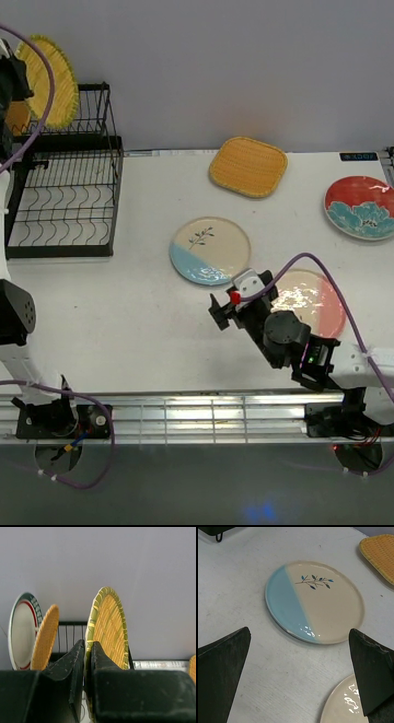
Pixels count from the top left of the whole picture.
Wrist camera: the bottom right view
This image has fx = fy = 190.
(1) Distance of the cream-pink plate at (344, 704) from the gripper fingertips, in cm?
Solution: 18.7
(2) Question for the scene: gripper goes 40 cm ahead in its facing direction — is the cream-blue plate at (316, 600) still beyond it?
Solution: No.
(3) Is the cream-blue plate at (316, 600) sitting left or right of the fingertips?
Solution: right
